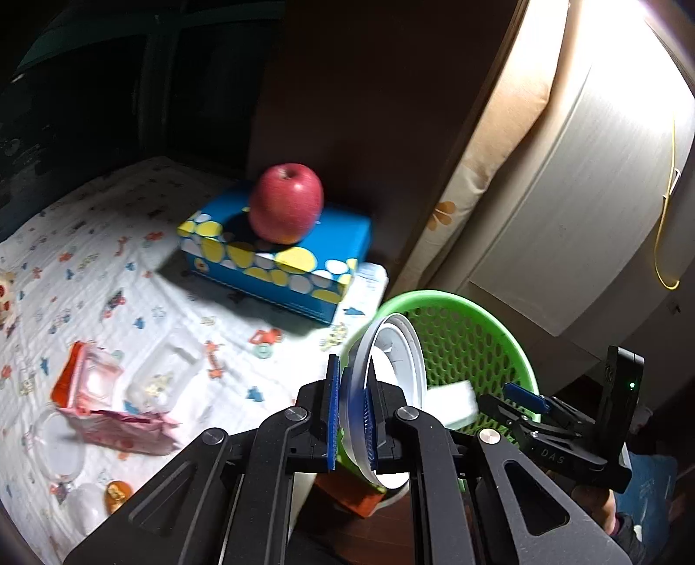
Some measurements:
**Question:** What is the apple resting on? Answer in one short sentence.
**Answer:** The apple is on top of a blue box with yellow and white dots.

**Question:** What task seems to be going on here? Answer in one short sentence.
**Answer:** Dishes seem to be being put into or taken out of a green basket.

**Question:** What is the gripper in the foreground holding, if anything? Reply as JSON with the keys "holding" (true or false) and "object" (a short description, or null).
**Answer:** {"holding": true, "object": "round white dish"}

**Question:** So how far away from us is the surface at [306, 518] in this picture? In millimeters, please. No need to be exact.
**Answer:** 561 mm

